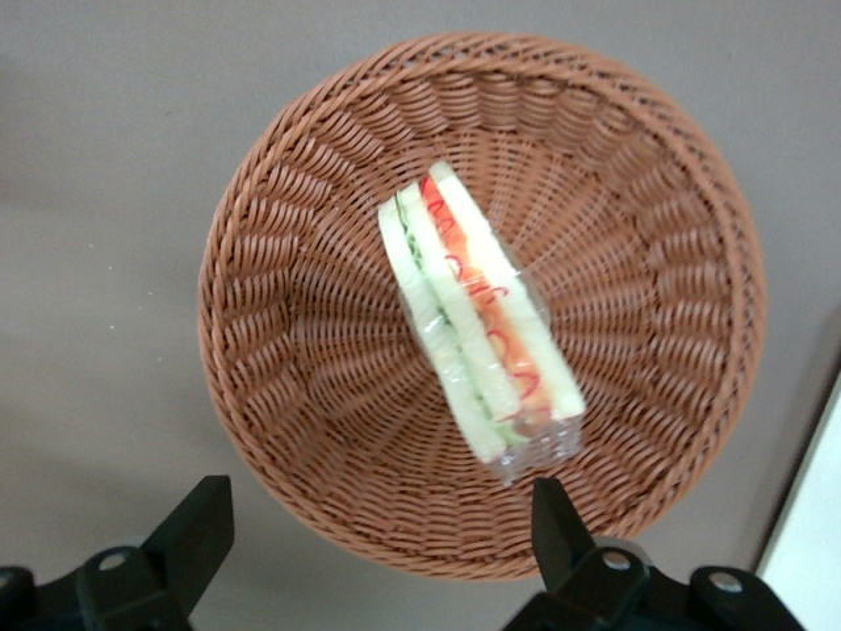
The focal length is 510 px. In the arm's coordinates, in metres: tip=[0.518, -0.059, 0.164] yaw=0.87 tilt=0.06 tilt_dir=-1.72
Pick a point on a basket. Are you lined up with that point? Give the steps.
Basket: pixel (606, 189)
Going straight down, the gripper lands at: (414, 360)
Error right in the picture ≈ 0.108 m
Error up in the picture ≈ 0.100 m
Picture right, in the arm's axes = (cos(yaw), sin(yaw)) = (cos(0.87), sin(0.87)) = (0.645, 0.764)
Picture up, in the arm's axes = (-sin(yaw), cos(yaw)) = (-0.764, 0.645)
Move = error right × picture right + error up × picture up = 0.108 × (0.645, 0.764) + 0.100 × (-0.764, 0.645) = (-0.007, 0.147) m
Target = tip + move = (0.518, -0.059) + (-0.007, 0.147) = (0.511, 0.088) m
Length of the move = √((-0.007)² + 0.147²) = 0.147 m
Lined up (within 0.02 m)? 0.147 ≥ 0.02, so no
